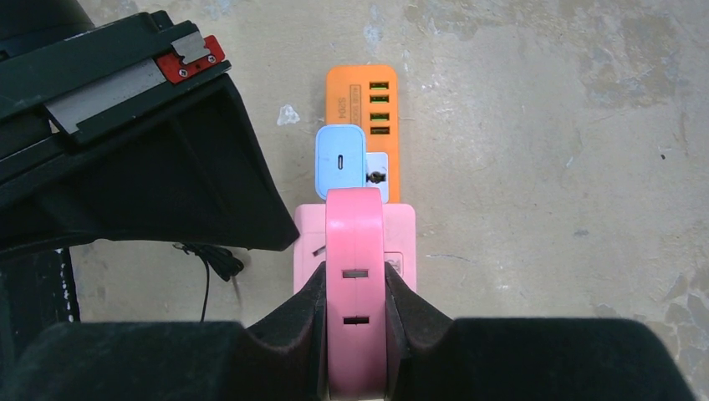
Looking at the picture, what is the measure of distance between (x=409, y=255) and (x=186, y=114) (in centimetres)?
11.1

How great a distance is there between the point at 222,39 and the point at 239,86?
4.2 cm

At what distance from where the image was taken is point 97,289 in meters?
0.262

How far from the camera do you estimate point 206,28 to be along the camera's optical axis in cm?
28.3

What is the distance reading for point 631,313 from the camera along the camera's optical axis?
0.257 metres

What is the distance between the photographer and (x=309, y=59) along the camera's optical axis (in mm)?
279

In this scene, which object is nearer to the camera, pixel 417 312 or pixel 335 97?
pixel 417 312

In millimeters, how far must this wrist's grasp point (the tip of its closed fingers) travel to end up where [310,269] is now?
34

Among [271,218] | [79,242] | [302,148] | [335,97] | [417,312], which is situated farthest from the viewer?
[302,148]

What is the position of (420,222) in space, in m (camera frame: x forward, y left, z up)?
(0.265, -0.043, -0.012)

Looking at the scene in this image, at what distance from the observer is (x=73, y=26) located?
0.100 meters

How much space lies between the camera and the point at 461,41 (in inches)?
11.01

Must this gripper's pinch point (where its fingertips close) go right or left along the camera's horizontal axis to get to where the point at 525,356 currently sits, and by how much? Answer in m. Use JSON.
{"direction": "right", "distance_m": 0.017}

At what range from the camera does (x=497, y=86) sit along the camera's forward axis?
276 millimetres

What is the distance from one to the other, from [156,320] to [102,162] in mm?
189

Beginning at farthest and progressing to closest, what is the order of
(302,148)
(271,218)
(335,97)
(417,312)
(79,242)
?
(302,148) → (335,97) → (271,218) → (79,242) → (417,312)

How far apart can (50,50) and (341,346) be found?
0.336 ft

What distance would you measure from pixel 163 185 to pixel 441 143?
0.651ft

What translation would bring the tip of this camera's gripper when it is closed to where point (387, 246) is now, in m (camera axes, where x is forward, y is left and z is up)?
(0.025, -0.014, 0.007)

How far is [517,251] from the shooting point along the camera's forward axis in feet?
0.861

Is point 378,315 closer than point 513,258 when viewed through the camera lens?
Yes

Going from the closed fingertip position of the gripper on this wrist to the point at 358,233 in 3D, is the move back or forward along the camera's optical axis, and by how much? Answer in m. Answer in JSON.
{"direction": "back", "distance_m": 0.048}

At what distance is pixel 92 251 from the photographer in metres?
0.265

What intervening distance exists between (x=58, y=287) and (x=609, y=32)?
0.457 metres

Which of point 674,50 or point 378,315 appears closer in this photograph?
point 378,315

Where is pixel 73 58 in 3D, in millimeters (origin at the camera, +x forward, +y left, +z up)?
(88, 71, 36)

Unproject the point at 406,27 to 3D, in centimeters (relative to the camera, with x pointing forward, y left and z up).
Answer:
(28.1, -3.5, 13.9)
